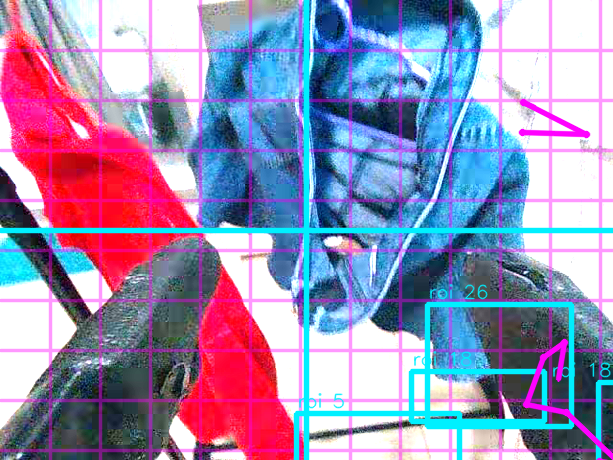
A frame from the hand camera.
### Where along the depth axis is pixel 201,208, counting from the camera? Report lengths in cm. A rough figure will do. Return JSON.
{"answer_cm": 51}

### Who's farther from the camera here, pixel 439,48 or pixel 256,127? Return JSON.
{"answer": "pixel 256,127"}

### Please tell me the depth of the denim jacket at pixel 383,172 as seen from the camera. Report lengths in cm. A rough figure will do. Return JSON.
{"answer_cm": 34}

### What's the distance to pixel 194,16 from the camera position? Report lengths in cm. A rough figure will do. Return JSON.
{"answer_cm": 88}

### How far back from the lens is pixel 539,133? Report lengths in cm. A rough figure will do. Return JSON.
{"answer_cm": 35}

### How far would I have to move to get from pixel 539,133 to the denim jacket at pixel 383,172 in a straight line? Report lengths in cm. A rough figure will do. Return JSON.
{"answer_cm": 15}

